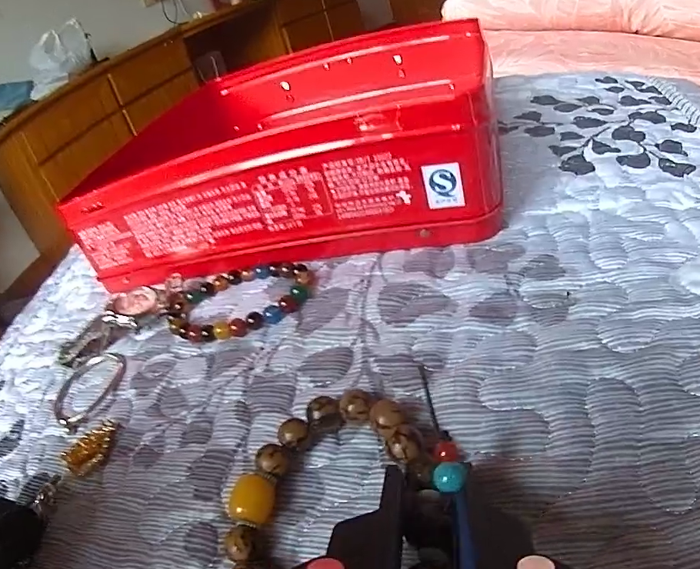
1. Which has the larger depth value, pixel (485, 254) or pixel (367, 535)?
pixel (485, 254)
2. Work out how far pixel (101, 250) is from pixel (367, 535). Measure in inches. Number only.
9.4
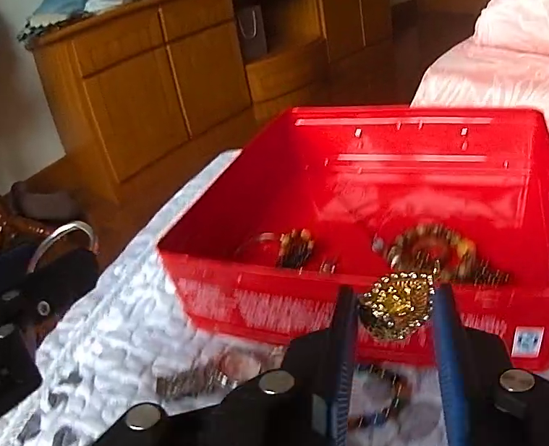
3. Which has the larger depth value, the small gold ornament at (395, 306) or pixel (521, 228)?
pixel (521, 228)
4. Work out how far the small gold ornament at (395, 306) is from pixel (317, 212). Measure in inches. Number only.
10.9
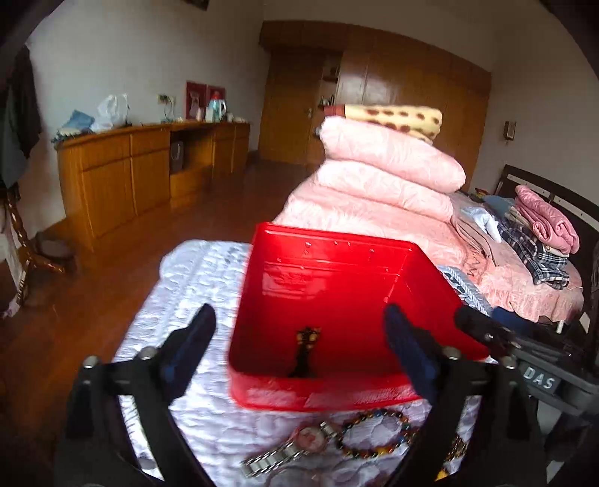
5. Which has the larger depth value, pixel (243, 324) or pixel (243, 251)?
pixel (243, 251)
6. Work out how far the wooden sideboard at (150, 169) is from pixel (167, 212). Measure in inches. Number only.
15.3
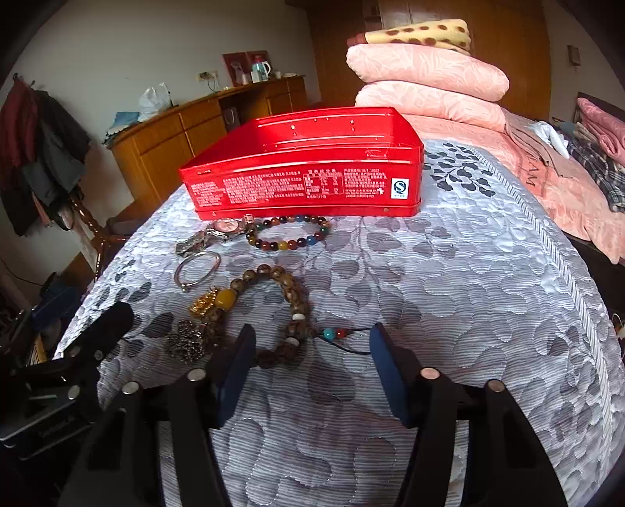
7. Which has the larger depth value, pixel (397, 92) or pixel (410, 211)?
pixel (397, 92)
8. Work out how far the open red tin box at (304, 184) is from pixel (353, 404). Measure in inches. Number only.
6.9
